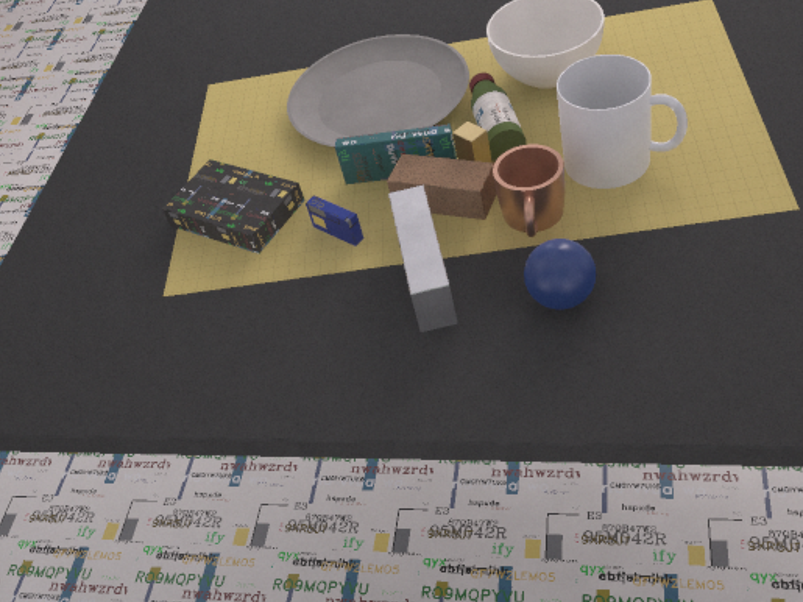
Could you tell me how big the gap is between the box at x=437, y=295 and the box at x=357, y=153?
Around 0.08m.
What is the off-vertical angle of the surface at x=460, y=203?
Around 0 degrees.
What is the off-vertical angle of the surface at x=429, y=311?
Around 0 degrees.
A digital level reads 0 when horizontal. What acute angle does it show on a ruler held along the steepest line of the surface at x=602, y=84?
Around 90 degrees.
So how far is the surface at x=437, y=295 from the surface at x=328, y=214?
Around 0.19m.
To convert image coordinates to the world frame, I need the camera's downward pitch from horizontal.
Around 46 degrees.
